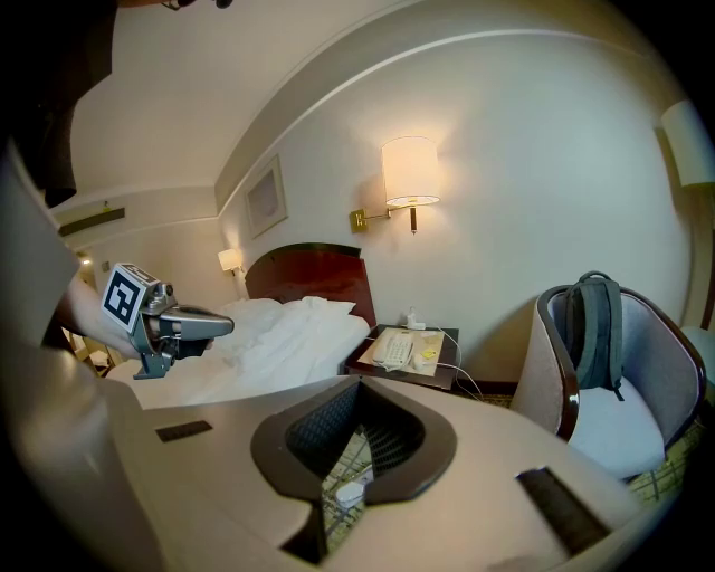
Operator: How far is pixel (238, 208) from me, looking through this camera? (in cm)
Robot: about 184.7 cm
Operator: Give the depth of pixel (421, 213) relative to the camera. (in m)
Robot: about 0.804 m
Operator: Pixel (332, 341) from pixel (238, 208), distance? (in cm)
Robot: about 220.8 cm
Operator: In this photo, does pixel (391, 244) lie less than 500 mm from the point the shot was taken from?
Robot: nope
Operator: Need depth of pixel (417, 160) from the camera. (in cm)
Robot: about 55.6 cm
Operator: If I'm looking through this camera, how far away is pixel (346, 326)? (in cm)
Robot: about 102.7 cm
